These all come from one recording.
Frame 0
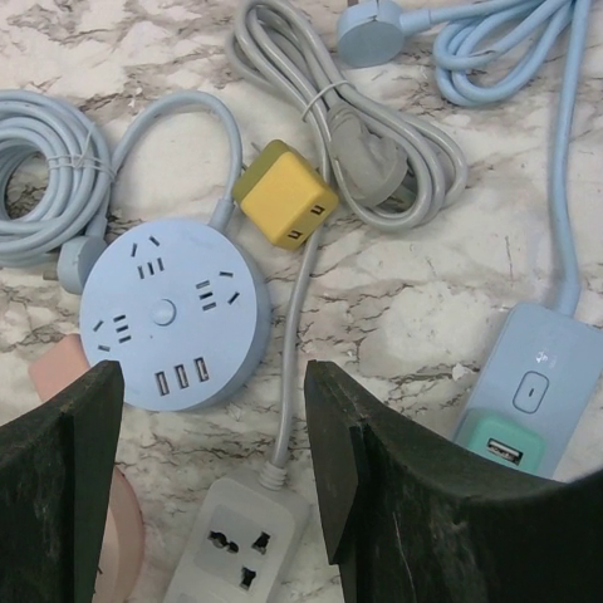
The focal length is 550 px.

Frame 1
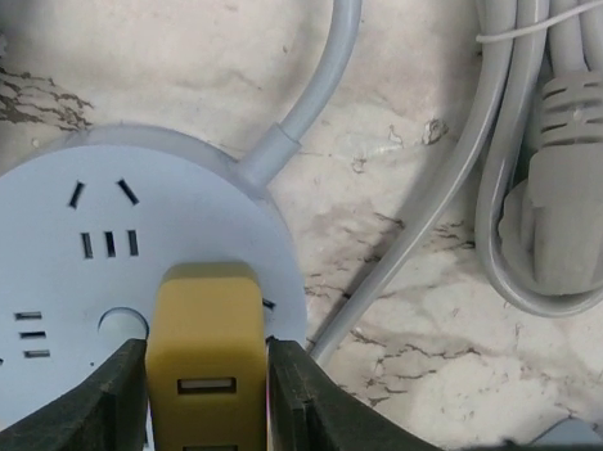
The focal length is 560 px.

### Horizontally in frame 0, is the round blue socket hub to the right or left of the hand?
left

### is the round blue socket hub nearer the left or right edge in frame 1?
left

